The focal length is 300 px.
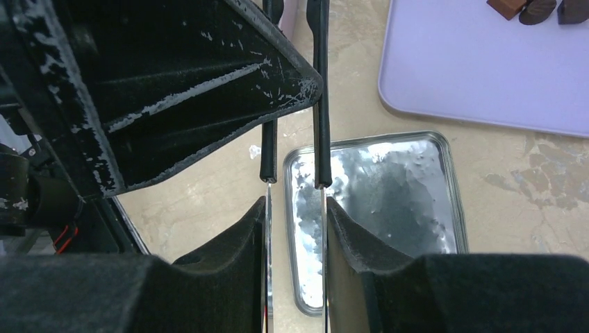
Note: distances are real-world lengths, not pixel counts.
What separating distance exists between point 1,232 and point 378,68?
427mm

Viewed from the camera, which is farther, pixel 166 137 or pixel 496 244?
pixel 496 244

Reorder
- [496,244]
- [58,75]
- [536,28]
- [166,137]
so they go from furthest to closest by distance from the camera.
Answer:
[536,28] → [496,244] → [166,137] → [58,75]

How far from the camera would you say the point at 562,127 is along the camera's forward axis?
325 mm

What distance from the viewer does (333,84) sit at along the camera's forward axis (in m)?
0.373

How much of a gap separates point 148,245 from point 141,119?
0.347m

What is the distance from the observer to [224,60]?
8.5cm

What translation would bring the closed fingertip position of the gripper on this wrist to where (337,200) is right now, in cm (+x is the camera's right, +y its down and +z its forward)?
(4.4, 1.8, 19.4)

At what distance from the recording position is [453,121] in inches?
13.60

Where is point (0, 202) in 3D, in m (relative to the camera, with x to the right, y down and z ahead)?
(-0.276, 0.028, 0.275)

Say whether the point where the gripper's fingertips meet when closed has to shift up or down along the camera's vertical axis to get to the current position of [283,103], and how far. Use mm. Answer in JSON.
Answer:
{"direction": "up", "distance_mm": 40}

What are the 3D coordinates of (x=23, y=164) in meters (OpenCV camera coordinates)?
(-0.280, -0.007, 0.302)

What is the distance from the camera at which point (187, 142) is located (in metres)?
0.095

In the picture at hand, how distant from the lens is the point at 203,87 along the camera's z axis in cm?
8.4

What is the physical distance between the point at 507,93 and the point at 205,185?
0.370 m

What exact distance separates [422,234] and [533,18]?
0.281 meters

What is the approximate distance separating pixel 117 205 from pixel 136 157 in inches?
14.30

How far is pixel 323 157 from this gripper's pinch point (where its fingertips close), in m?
0.039

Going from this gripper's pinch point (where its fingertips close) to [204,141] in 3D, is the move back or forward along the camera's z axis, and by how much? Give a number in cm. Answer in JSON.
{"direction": "back", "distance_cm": 5.2}

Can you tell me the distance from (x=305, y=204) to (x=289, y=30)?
220 mm

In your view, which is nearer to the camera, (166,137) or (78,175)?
(78,175)

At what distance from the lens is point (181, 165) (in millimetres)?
93

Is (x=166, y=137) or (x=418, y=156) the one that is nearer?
(x=166, y=137)

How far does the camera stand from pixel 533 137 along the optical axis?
1.086 feet

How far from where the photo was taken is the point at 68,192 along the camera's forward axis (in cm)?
36.2

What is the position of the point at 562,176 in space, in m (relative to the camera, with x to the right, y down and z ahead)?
(0.282, 0.005, 0.320)

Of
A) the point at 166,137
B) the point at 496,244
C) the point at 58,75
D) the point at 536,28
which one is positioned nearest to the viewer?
the point at 58,75
